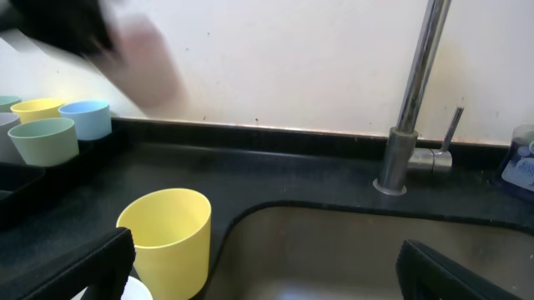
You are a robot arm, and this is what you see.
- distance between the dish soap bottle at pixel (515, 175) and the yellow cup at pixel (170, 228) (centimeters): 47
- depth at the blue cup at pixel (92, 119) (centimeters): 45
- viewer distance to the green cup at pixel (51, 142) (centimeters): 37
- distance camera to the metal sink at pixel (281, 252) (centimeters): 31
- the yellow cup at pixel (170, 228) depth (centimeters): 26
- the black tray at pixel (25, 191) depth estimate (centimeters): 33
